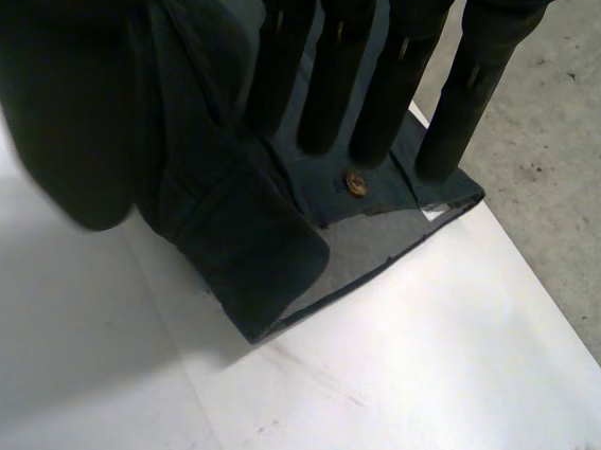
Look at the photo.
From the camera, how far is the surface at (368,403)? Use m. 0.19 meters
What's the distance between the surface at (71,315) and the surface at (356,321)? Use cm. 14 centimeters
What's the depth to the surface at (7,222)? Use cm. 12 centimeters
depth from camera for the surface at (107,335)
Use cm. 12 centimeters
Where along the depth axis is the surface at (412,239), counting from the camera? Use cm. 33 centimeters
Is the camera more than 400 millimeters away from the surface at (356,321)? no
